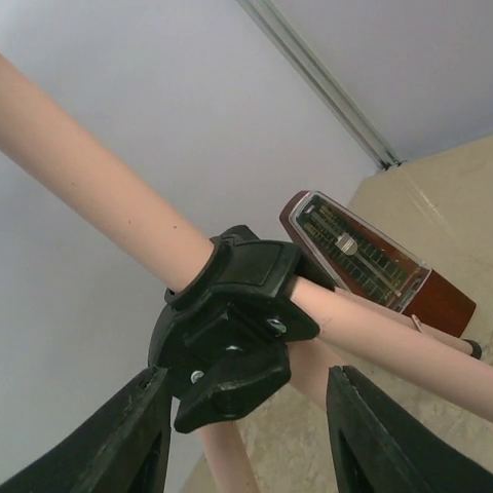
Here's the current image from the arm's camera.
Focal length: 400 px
L/R of the metronome w.r.t. gripper: right
the pink pole L/R of the fingertips: left
forward end effector travel left to the pink pole: 2.7cm
